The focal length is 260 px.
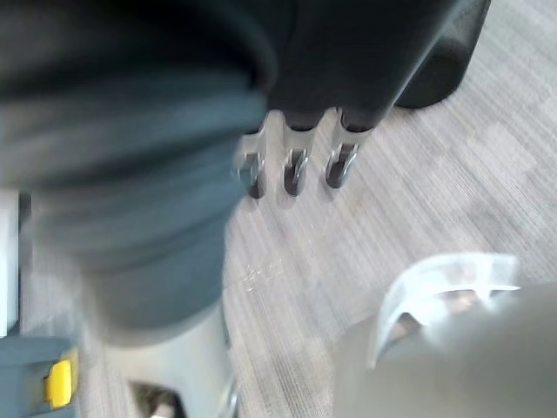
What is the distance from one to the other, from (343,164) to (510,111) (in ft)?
1.814

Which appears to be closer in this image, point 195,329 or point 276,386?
point 195,329

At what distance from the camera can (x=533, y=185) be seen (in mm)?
440

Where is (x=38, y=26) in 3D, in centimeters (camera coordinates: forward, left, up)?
(3.5, 3.2, 2.7)

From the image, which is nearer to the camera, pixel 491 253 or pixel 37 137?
pixel 37 137

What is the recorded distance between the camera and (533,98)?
0.469 metres

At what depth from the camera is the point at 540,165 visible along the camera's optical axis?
17.39 inches

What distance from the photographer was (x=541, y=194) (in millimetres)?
432

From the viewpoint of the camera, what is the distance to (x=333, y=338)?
517 millimetres

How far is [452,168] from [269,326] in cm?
49.0

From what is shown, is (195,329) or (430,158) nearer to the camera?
(195,329)

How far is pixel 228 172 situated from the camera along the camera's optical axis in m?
0.061

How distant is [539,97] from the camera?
1.527ft

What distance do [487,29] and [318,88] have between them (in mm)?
746

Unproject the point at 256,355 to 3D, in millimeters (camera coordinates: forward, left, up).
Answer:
(578, 32, -296)

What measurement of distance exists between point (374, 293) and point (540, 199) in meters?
0.315

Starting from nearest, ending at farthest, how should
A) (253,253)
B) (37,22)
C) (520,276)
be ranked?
(37,22), (520,276), (253,253)

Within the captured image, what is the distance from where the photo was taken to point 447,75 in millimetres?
489

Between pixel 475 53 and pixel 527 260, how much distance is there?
1.398 ft

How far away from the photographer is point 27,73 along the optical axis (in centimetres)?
3.7

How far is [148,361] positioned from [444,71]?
0.631 metres

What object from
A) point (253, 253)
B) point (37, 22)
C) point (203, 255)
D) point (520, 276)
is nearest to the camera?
point (37, 22)

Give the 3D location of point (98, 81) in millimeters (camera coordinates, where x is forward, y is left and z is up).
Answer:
(40, 27, 22)
